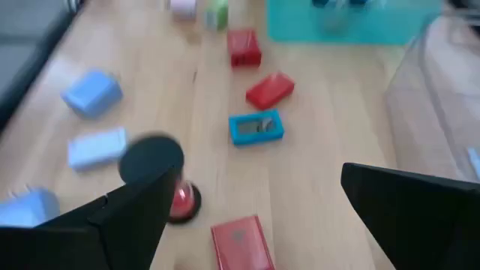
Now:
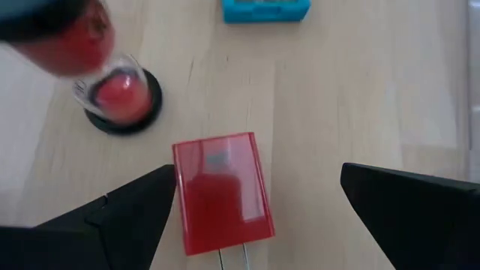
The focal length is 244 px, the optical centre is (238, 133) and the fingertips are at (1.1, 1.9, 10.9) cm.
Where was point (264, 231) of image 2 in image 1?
out of view
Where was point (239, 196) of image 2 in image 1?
[251, 257]
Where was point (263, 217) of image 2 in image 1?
[268, 268]
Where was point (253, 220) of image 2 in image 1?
[262, 269]
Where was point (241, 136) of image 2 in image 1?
[250, 218]
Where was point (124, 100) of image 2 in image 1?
[180, 204]
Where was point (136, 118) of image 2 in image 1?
[187, 214]
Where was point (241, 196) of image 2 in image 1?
[253, 257]
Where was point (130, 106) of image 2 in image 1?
[184, 207]
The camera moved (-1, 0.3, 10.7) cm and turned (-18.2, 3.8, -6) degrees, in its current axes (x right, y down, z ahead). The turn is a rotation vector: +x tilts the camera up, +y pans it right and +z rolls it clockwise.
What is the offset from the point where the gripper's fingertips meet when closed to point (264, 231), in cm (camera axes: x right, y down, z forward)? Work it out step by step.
In image 1: out of view, so can't triangulate
Depth by eye ≈ 12.0 cm
Right of the camera = (x − centre x) × depth / focal length = (264 − 238) × 12.0 / 244 = 1.3 cm
Down from the camera = (y − centre y) × depth / focal length = (231 − 133) × 12.0 / 244 = 4.8 cm
From the fingertips = (right, down, depth) − fingertips = (1.3, 4.8, 12.0) − (1.1, 1.9, 10.9) = (0.2, 2.9, 1.1) cm
Between the fingers? no
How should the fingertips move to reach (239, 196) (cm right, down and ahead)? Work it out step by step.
In image 1: (251, 257)
Lens distortion: small
Corrected for the turn = (251, 257) rotated by (18.2, -3.8, 6) degrees = (226, 170)
Disparity in y = 170 − 196 = -26 px
Pixels from centre = 170 − 133 = 37 px
Depth = (focal length × move down − pixels from centre × move ahead) / disparity = (244 × 0.3 − 37 × 10.7) / (-26) = (73.2 − 395.9) / (-26) = -322.7 / (-26) = 12.4 cm
Right of the camera = (x − centre x) × depth / focal length = (239 − 238) × 12.4 / 244 = 0.1 cm
Down from the camera = (y − centre y) × depth / focal length = (196 − 133) × 12.4 / 244 = 3.2 cm
From the fingertips = (right, down, depth) − fingertips = (0.1, 3.2, 12.4) − (1.1, 1.9, 10.9) = (-1.0, 1.3, 1.5) cm
Between the fingers? maybe
